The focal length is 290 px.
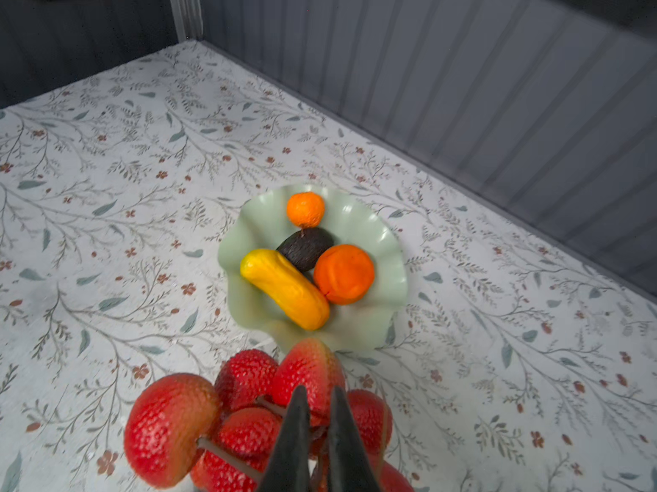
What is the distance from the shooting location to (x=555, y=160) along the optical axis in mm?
481

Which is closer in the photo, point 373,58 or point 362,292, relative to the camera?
point 362,292

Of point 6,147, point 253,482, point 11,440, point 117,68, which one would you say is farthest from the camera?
point 117,68

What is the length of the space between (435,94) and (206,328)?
0.516m

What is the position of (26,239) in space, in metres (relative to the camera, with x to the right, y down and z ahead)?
(-0.382, -0.008, 0.348)

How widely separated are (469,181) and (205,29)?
71.5cm

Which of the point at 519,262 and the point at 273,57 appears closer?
the point at 519,262

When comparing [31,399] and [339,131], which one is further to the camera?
[339,131]

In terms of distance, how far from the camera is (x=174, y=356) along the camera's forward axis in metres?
0.315

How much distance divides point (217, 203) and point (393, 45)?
39.9cm

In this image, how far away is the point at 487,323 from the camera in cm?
41.5

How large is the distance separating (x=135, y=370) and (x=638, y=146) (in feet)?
2.317

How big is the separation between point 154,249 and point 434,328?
39.0 cm

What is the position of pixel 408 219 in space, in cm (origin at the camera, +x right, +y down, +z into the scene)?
(13.7, -4.3, 49.3)

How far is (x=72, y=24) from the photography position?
0.509 m

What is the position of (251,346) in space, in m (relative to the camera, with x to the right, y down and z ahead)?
(-0.091, 0.110, 0.337)

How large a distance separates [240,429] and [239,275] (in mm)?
233

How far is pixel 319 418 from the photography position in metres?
0.098

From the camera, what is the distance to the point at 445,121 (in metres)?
0.534

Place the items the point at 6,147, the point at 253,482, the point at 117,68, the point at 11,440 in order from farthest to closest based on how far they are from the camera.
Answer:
1. the point at 117,68
2. the point at 6,147
3. the point at 11,440
4. the point at 253,482

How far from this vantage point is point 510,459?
32.9 cm

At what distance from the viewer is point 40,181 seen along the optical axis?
0.394 meters

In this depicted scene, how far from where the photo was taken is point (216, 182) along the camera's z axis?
0.454 metres
